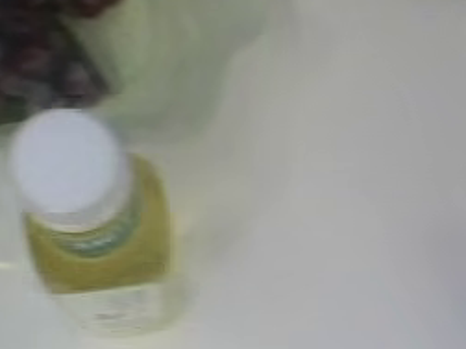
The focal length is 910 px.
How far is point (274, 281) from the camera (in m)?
0.492
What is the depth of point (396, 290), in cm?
48.4
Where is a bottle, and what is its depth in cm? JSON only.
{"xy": [97, 213], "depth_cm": 31.1}
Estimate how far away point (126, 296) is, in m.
0.384
